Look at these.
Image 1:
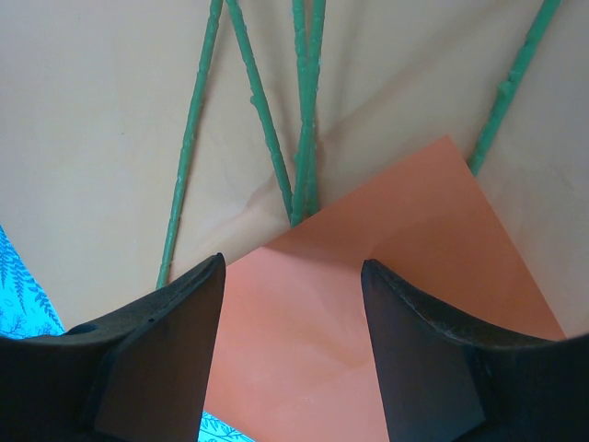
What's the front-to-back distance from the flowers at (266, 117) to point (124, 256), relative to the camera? approx. 6.0 cm
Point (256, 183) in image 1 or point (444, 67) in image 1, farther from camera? point (256, 183) in image 1
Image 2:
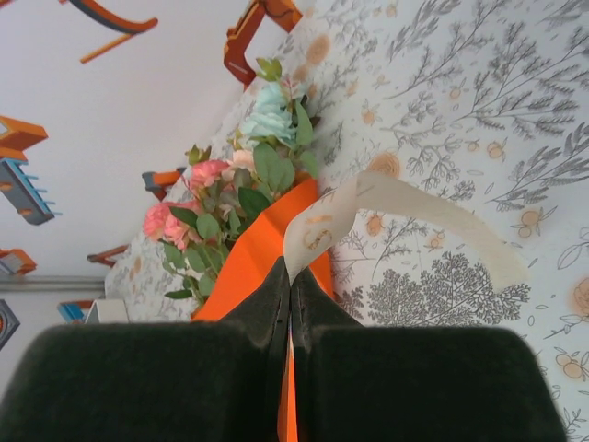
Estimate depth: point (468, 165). approx. 30.9 cm
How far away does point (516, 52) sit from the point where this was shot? approx. 29.2 cm
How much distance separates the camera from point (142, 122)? approx. 59.6 cm
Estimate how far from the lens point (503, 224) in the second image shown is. approx. 28.4 cm
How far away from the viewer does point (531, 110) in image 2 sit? approx. 27.9 cm
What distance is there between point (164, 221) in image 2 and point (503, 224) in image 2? approx. 44.9 cm
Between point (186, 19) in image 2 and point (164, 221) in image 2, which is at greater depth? point (164, 221) in image 2
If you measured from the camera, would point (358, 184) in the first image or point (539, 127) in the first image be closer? point (539, 127) in the first image
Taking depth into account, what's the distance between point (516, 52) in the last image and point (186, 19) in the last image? approx. 39.0 cm
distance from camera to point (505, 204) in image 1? approx. 13.5 cm
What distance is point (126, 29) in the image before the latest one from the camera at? approx. 17.8 cm
